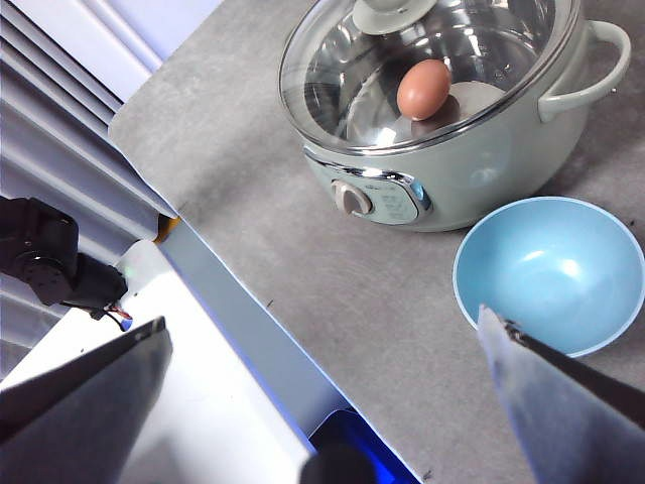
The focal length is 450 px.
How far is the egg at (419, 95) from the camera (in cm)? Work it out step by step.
Physical size: about 5.5 cm
Edges: (406, 116), (442, 62)
Size in pixels = sqrt((442 - 406)^2 + (116 - 62)^2) = 65 px
Distance = focal length * physical size / size in pixels = 450 * 5.5 / 65 = 38.1 cm
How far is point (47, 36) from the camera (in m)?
1.20
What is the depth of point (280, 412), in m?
0.42
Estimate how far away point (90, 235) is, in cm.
154.8
